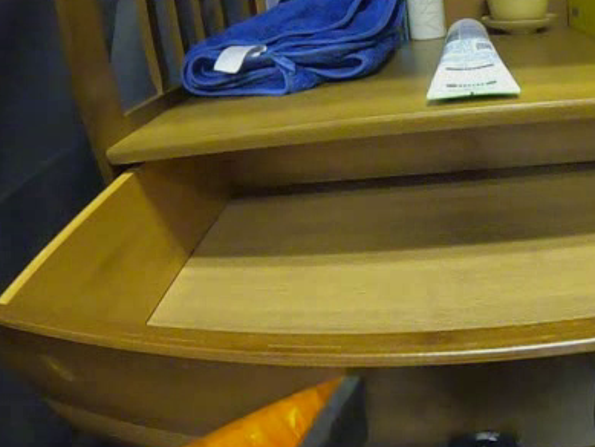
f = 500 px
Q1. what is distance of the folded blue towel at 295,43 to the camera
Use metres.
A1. 0.402 metres

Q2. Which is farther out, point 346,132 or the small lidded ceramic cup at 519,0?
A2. the small lidded ceramic cup at 519,0

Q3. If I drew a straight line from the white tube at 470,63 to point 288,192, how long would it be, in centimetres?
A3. 24.7 centimetres

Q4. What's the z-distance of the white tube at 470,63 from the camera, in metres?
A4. 0.318 metres

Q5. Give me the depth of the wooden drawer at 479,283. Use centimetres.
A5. 32.1 centimetres

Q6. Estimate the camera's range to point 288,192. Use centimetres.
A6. 50.9 centimetres

